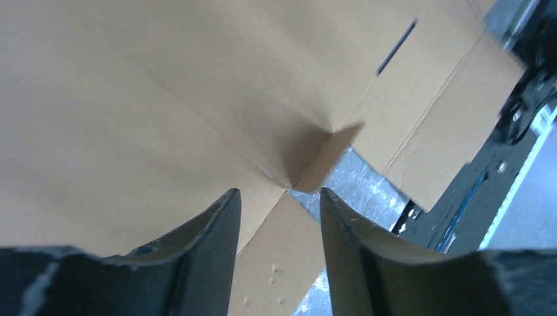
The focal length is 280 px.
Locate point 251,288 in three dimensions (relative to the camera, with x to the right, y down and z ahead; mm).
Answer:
(-25, 101, 223)

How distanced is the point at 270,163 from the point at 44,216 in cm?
14.4

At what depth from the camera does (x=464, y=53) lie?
0.270m

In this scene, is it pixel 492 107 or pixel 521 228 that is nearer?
pixel 492 107

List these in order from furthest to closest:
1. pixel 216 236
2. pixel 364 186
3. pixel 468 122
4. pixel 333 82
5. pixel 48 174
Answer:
pixel 468 122 > pixel 364 186 > pixel 333 82 > pixel 48 174 > pixel 216 236

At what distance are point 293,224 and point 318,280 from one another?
0.060m

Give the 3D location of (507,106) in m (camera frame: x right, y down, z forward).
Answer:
(0.238, -0.055, 0.297)

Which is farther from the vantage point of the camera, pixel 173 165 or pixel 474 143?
pixel 474 143

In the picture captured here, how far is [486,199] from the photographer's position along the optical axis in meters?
0.307

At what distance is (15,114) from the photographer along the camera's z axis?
0.156 metres

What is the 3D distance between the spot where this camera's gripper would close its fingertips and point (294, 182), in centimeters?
7.5

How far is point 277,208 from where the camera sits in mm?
222

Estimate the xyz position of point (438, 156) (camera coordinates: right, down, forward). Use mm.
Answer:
(152, -3, 276)

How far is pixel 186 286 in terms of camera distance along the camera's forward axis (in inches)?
2.52

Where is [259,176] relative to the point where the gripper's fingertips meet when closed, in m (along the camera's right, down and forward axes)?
(-0.016, -0.005, 0.063)

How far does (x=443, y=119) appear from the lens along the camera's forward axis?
272 millimetres

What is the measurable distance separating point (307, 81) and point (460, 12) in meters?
0.172

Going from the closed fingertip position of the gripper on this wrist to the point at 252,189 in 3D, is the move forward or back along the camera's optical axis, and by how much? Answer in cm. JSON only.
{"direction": "forward", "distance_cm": 6.3}

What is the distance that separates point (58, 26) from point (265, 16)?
123mm

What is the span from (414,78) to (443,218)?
147 millimetres

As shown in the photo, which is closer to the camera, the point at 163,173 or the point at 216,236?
the point at 216,236

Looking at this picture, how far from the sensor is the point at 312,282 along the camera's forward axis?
0.798 feet

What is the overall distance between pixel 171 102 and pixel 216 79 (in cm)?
3.3

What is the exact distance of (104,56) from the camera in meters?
0.167

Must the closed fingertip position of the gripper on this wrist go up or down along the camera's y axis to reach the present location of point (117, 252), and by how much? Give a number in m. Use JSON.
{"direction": "down", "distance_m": 0.043}

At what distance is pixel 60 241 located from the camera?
172 mm

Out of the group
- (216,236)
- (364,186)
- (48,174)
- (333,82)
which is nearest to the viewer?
(216,236)
